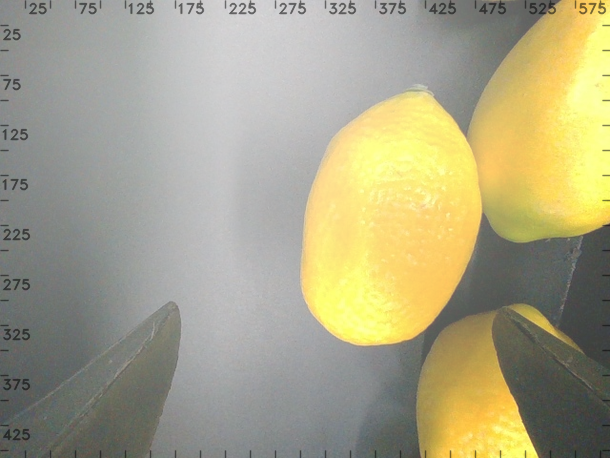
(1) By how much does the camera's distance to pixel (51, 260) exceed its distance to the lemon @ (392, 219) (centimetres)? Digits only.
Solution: 7.4
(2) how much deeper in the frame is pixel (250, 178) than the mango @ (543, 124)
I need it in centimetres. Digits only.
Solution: 5.6
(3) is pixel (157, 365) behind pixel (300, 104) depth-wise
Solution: No
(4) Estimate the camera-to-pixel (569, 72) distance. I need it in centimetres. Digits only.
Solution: 9.6
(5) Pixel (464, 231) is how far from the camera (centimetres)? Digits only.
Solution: 10.6
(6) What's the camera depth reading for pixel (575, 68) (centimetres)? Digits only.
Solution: 9.5
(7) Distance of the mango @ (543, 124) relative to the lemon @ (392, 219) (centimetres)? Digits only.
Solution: 4.8
